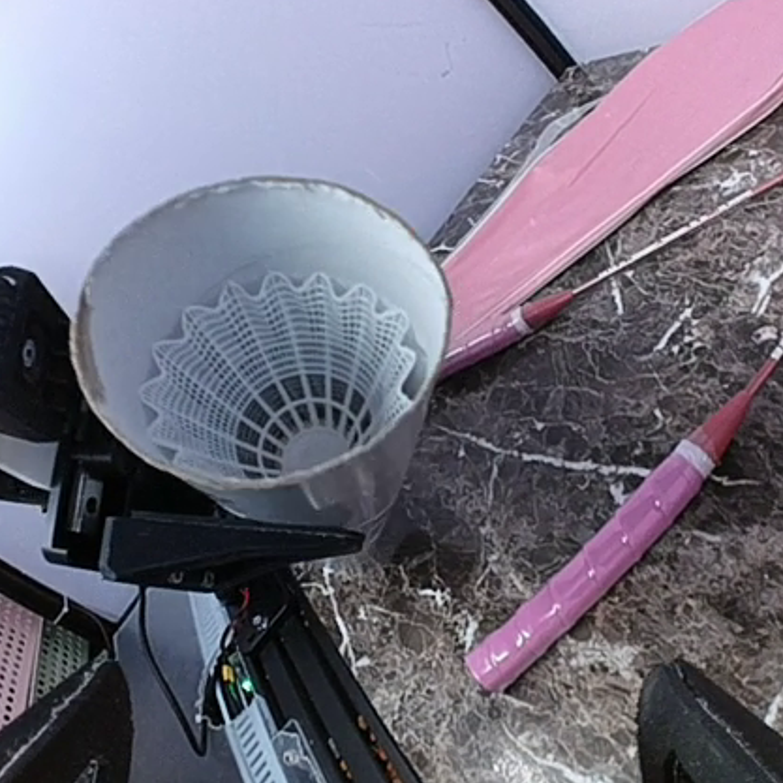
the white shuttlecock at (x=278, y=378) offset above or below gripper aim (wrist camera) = 1.4cm up.
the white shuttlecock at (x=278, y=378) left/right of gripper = Left.
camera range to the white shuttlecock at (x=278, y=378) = 16.9cm.
